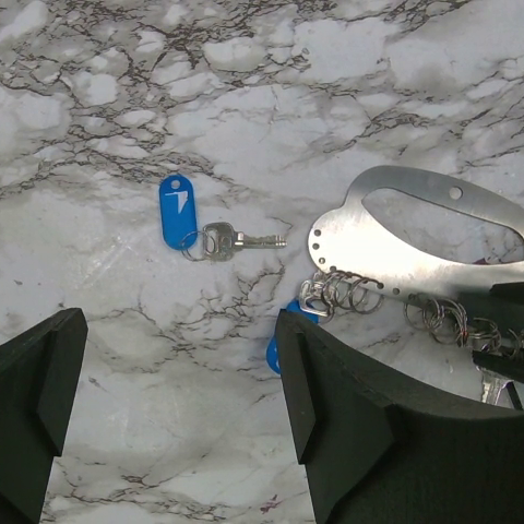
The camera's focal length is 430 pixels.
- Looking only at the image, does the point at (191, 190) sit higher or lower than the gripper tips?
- higher
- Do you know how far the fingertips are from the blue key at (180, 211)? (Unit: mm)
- 135 mm
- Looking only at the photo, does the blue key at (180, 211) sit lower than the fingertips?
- no
